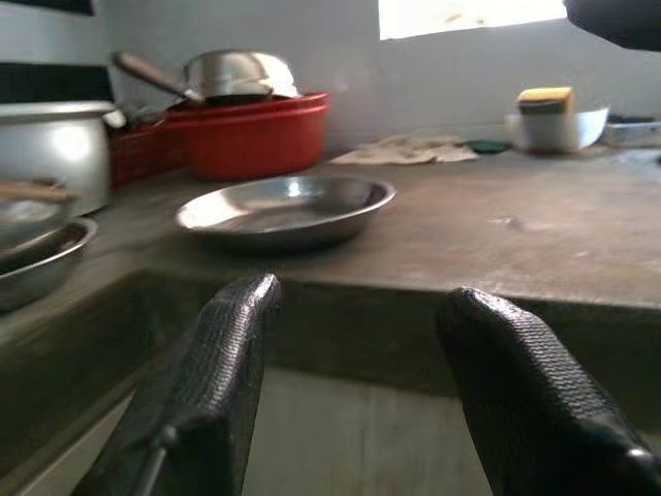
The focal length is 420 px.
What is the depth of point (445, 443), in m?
0.31
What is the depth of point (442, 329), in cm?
10.0
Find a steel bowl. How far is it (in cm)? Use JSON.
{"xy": [300, 212], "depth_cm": 40.6}
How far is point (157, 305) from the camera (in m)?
0.32
